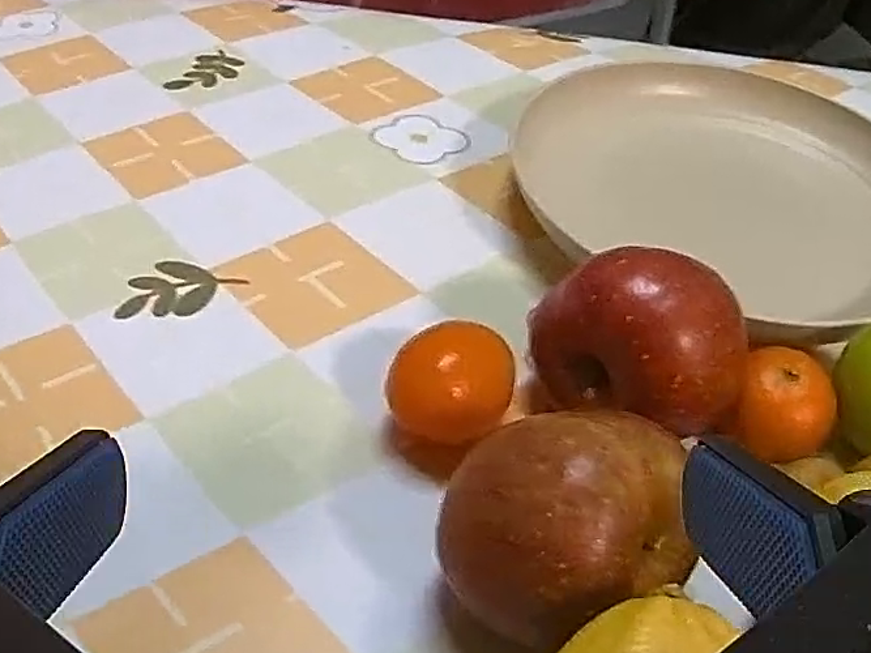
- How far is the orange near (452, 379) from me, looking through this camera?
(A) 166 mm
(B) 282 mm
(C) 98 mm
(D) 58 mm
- B
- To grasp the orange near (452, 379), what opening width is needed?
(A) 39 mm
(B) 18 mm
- A
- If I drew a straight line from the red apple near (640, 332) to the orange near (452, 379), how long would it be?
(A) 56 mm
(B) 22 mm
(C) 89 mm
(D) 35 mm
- A
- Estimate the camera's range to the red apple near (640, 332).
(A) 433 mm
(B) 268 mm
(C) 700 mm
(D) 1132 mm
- B
